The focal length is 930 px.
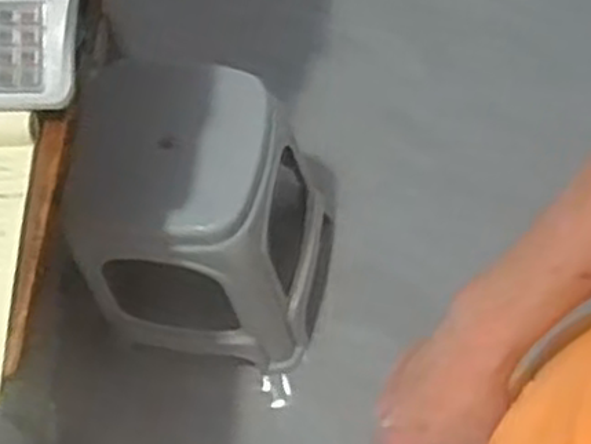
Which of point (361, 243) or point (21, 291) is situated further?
point (361, 243)

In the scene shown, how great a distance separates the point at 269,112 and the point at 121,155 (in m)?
0.218

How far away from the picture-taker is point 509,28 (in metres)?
1.959

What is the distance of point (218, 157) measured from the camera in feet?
4.251

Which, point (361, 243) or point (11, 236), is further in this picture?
point (361, 243)

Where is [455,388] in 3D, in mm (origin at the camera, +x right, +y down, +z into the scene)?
(99, 103, 569)

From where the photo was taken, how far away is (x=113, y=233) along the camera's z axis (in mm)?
1260

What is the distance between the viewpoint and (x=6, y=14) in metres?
0.900

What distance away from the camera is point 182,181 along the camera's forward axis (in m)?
1.268

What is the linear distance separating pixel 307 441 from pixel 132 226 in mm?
539

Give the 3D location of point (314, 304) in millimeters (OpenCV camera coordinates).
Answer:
(35, 146, 1649)

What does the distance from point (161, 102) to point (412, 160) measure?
62.3 centimetres

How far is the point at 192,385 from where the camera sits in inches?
61.45

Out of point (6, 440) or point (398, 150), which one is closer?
point (6, 440)

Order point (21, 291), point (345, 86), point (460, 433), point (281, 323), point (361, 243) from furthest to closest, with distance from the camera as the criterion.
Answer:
point (345, 86), point (361, 243), point (281, 323), point (21, 291), point (460, 433)

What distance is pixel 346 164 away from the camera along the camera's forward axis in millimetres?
1795

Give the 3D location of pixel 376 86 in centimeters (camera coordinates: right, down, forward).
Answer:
(16.7, -27.7, 188.8)

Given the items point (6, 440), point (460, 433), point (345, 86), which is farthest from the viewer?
point (345, 86)

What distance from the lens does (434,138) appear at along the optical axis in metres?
1.856

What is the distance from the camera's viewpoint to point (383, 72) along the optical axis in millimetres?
1897

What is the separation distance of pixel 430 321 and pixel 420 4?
690 millimetres

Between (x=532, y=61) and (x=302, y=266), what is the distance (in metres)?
0.709

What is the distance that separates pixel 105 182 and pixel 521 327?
31.99 inches
